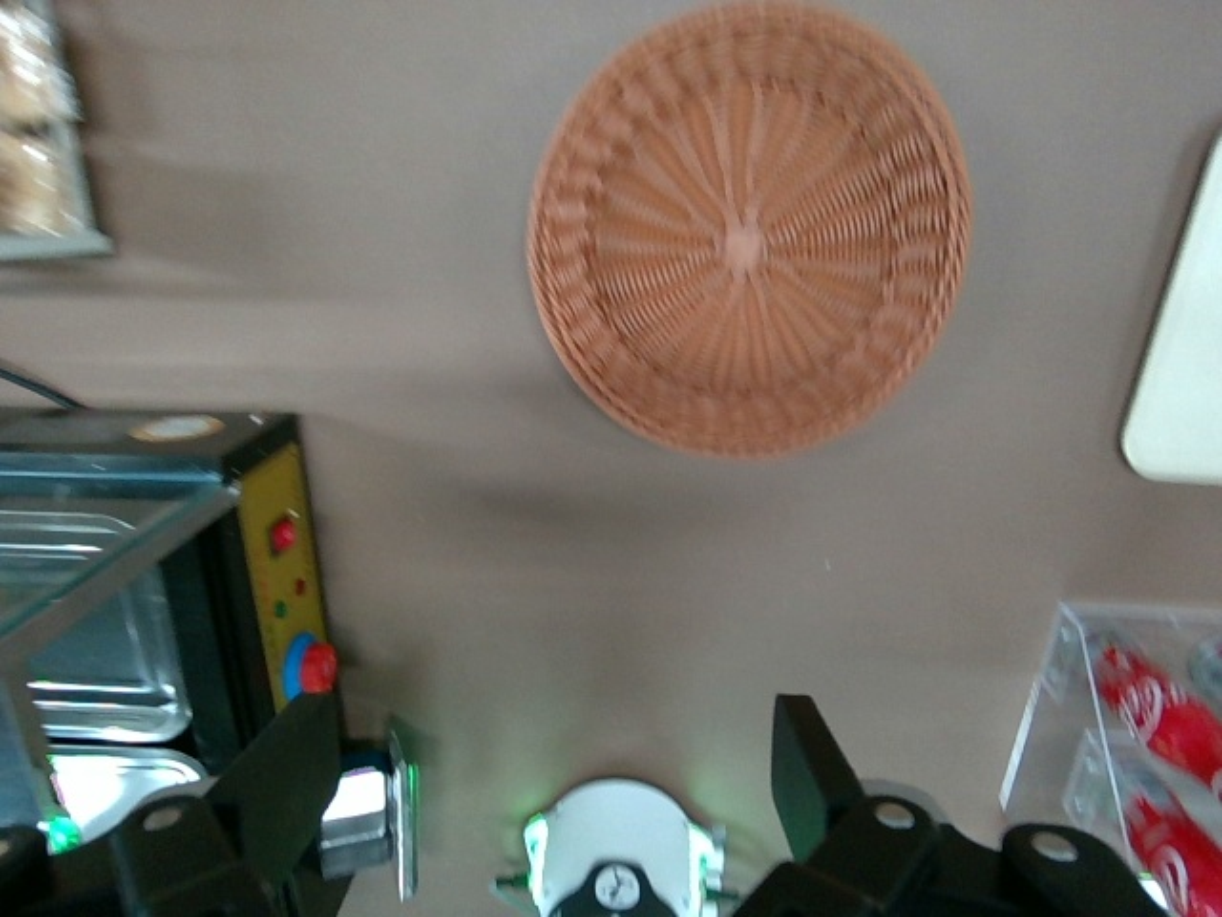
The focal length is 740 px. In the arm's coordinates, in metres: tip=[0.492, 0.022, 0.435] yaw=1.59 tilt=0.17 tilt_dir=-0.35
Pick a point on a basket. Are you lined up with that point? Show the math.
Basket: at (749, 234)
Where the gripper would land: (629, 360)
Offset right in the picture ≈ 0.087 m
Offset up in the picture ≈ 0.089 m
Picture right, in the arm's axes = (cos(yaw), sin(yaw)) = (cos(1.59), sin(1.59)) = (-0.019, 1.000)
Picture up, in the arm's axes = (-sin(yaw), cos(yaw)) = (-1.000, -0.019)
Move = offset right × picture right + offset up × picture up = 0.087 × (-0.019, 1.000) + 0.089 × (-1.000, -0.019) = (-0.091, 0.085) m
Target = tip + move = (0.492, 0.022) + (-0.091, 0.085) = (0.401, 0.107) m
Length of the move = √((-0.091)² + 0.085²) = 0.125 m
Lined up (within 0.02 m)? 0.125 ≥ 0.02, so no
